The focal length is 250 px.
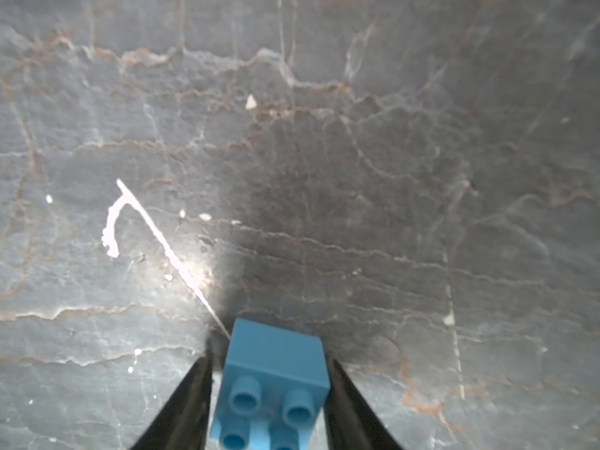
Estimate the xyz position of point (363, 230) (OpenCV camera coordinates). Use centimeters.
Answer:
(1.9, 0.1, 8.2)

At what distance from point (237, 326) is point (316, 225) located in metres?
0.043

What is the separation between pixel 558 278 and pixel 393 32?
89 mm

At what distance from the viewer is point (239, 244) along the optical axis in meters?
0.081

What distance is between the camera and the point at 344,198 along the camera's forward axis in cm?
7.9

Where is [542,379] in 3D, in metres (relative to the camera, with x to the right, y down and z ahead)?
(0.089, 0.054, 0.106)

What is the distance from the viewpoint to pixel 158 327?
0.088m

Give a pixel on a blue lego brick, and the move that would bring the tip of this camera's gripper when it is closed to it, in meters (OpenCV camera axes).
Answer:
(274, 374), offset (0.003, -0.008, -0.018)

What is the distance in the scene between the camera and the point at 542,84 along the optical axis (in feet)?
0.243

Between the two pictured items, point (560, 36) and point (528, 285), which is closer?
point (560, 36)

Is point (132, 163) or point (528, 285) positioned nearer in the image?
point (132, 163)

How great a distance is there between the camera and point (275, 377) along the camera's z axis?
0.076 m

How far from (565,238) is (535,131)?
34 mm

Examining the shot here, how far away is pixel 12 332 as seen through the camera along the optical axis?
0.278 feet

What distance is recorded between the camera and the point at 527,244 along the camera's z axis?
8.8cm

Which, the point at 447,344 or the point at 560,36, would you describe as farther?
the point at 447,344

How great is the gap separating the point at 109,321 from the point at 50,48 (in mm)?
83

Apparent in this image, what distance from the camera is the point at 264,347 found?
83 mm
